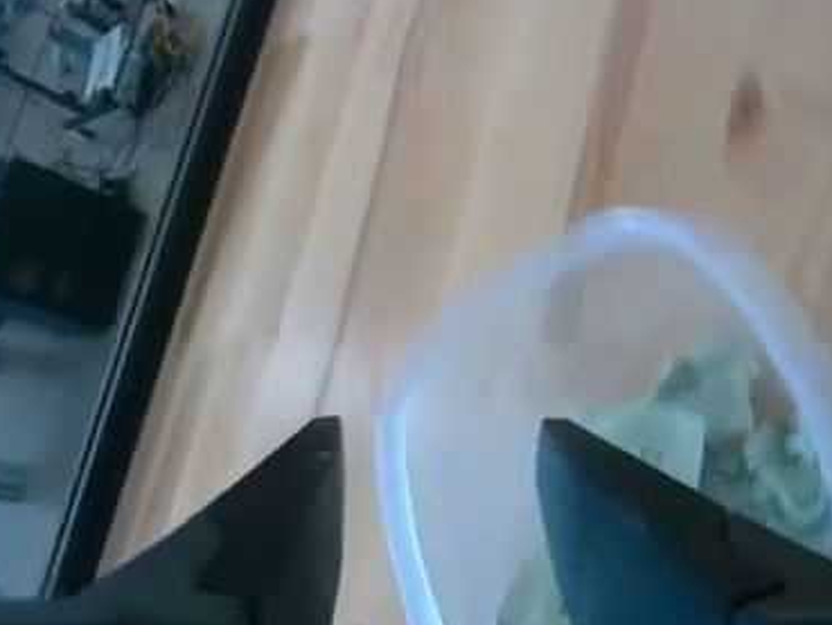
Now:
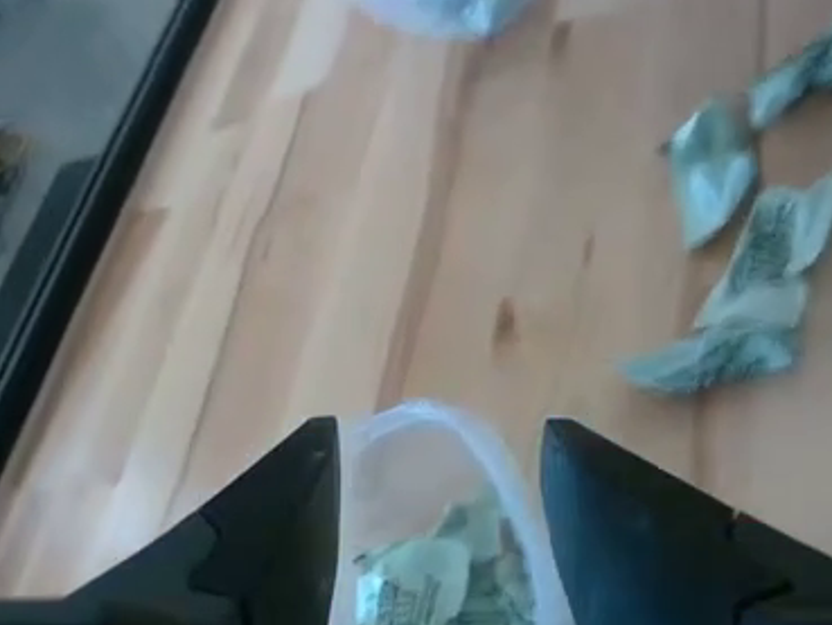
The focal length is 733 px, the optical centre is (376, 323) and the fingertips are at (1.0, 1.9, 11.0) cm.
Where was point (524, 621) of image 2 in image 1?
[792, 520]
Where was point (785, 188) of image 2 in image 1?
out of view
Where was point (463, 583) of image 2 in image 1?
[697, 462]
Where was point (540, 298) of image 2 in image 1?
[804, 67]
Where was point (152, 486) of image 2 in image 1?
[311, 344]
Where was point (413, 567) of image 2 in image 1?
[622, 441]
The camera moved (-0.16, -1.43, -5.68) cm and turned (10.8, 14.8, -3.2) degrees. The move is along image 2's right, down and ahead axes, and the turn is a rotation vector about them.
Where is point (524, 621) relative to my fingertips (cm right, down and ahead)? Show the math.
In image 1: (792, 520)
Lens distortion: small
Corrected for the turn = (792, 520) rotated by (-10.8, -14.8, 3.2) degrees = (574, 666)
Disparity in x = 574 − 524 = 50 px
Pixels from centre = 574 − 376 = 198 px
Depth = (focal length × move right − pixels from centre × move ahead) / disparity = (733 × (-0.16) − 198 × (-5.68)) / 50 = (-117.28 − (-1124.64)) / 50 = 1007.36 / 50 = 20.1 cm
Right of the camera = (x − centre x) × depth / focal length = (524 − 376) × 20.1 / 733 = 4.1 cm
Down from the camera = (y − centre y) × depth / focal length = (621 − 323) × 20.1 / 733 = 8.2 cm
From the fingertips = (right, down, depth) − fingertips = (4.1, 8.2, 20.1) − (1.0, 1.9, 11.0) = (3.1, 6.3, 9.1) cm
Would closing now pinch that exact spot? no
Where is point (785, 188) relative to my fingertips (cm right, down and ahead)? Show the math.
In image 1: out of view, so can't triangulate
Depth ≈ 22.5 cm
Right of the camera ≈ 12.7 cm
Down from the camera ≈ -4.2 cm
From the fingertips = (right, down, depth) − fingertips = (12.7, -4.2, 22.5) − (1.0, 1.9, 11.0) = (11.7, -6.1, 11.5) cm
Would closing now pinch that exact spot? no
